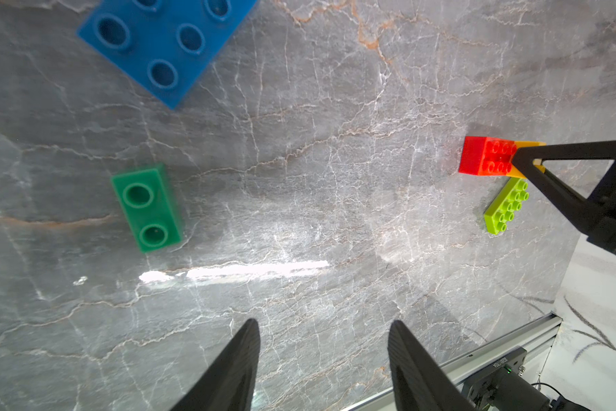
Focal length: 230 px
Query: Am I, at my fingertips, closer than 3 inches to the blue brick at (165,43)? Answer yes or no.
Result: No
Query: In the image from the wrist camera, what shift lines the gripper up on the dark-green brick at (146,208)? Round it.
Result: 3 inches left / 2 inches up
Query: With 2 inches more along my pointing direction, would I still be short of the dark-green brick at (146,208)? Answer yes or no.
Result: No
